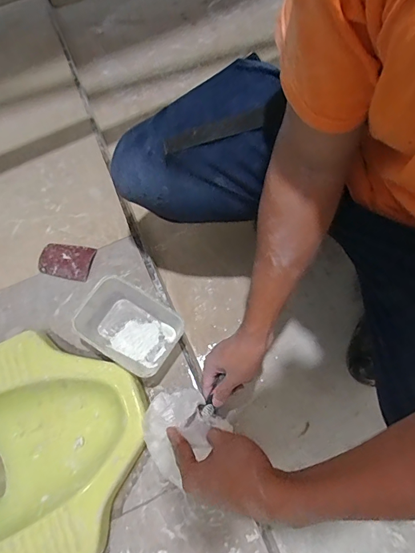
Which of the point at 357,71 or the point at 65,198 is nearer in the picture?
the point at 357,71

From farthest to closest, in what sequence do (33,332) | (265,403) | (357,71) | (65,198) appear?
1. (65,198)
2. (265,403)
3. (33,332)
4. (357,71)

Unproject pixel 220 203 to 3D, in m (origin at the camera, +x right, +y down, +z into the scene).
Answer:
(0.019, -0.106, 0.551)

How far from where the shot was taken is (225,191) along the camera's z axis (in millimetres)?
528

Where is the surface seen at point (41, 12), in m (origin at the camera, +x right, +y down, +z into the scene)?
(-0.439, -0.697, 1.012)

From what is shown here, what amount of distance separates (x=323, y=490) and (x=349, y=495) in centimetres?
2.1

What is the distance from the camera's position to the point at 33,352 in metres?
0.630

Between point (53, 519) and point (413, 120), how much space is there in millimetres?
662

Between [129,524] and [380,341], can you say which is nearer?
[380,341]

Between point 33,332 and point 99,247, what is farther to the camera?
point 99,247

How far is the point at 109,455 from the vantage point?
1.903ft

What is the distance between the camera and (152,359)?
666 millimetres

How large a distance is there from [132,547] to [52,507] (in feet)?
0.446

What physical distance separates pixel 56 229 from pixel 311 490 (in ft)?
2.141

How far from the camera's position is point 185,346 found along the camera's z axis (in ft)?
2.229

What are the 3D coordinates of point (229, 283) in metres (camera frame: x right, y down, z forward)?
(0.045, 0.015, 0.778)

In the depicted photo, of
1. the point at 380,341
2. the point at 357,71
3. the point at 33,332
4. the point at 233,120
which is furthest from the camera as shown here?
the point at 33,332

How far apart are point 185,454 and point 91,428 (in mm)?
282

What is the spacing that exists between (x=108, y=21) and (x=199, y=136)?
2.599 feet

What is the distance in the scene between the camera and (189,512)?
0.586m

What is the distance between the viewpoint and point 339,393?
0.709m

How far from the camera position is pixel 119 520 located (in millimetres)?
585

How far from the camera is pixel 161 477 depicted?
1.960 ft
